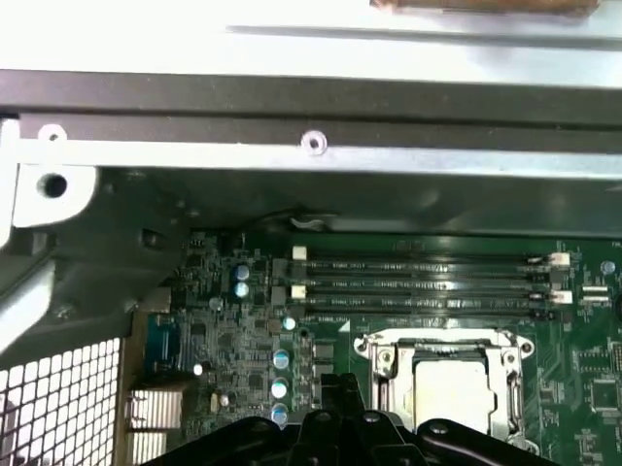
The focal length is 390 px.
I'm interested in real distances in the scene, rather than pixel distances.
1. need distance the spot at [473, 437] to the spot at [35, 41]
Estimated: 0.326 meters.
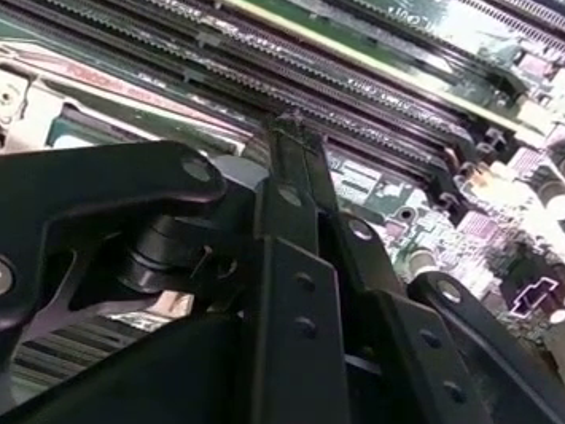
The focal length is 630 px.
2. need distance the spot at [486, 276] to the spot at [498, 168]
Estimated: 0.050 meters.
